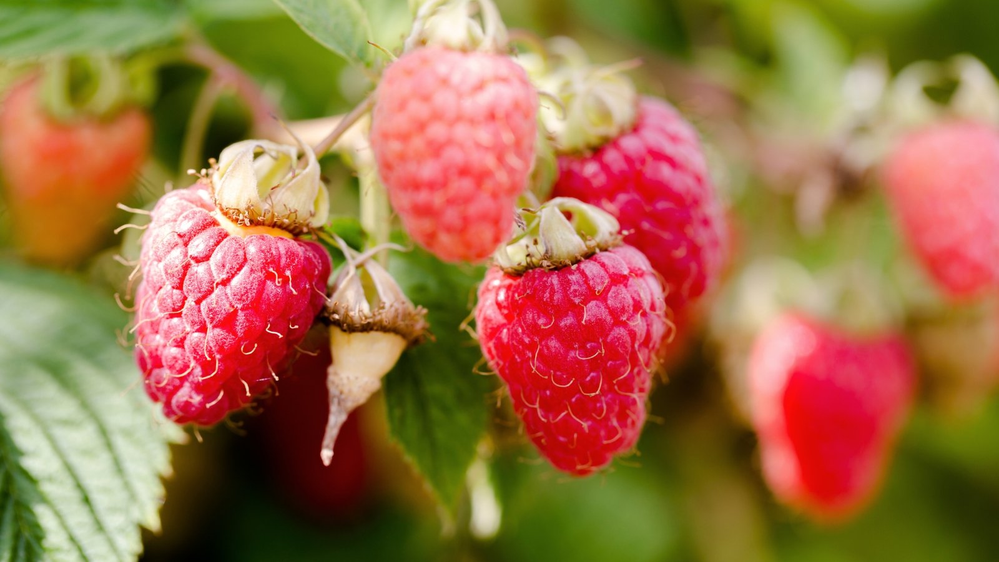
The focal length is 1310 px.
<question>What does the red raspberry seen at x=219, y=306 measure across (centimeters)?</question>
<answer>1.9 cm.</answer>
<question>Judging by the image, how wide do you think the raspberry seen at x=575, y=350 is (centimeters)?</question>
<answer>1.7 cm.</answer>
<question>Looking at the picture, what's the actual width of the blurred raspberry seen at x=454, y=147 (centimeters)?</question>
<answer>1.5 cm.</answer>
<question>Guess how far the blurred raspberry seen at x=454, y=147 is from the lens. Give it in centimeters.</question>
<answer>12.1 cm.</answer>
